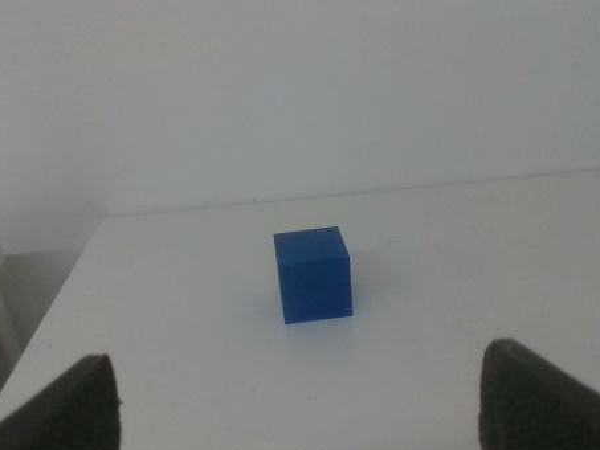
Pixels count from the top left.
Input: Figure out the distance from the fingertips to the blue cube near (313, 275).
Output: It's 30.0 cm.
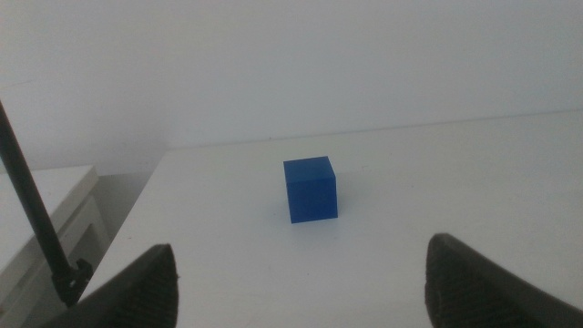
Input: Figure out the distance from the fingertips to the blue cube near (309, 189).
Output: It's 29.9 cm.
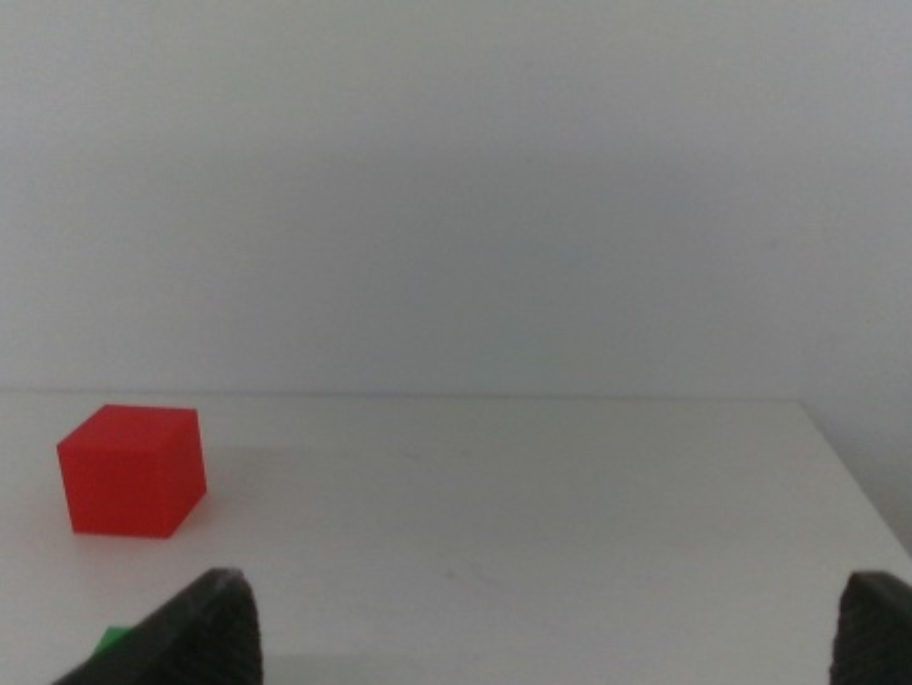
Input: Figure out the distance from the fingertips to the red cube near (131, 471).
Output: It's 42.0 cm.
